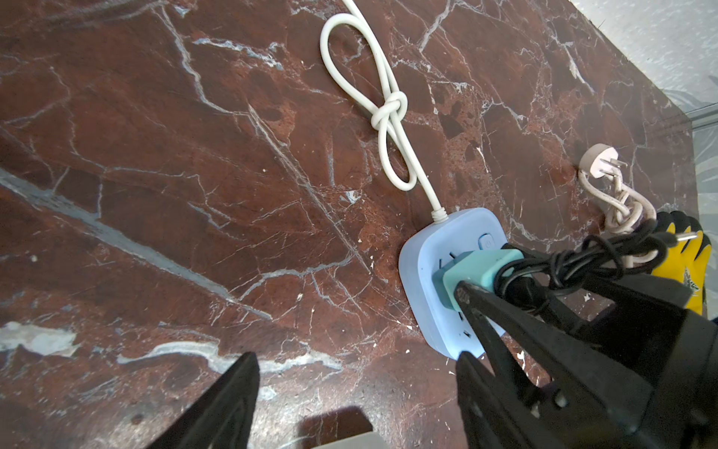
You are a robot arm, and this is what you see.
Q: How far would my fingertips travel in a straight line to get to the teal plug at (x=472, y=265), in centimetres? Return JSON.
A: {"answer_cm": 10.2}
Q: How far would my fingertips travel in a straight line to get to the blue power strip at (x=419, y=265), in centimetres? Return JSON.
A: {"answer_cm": 10.0}
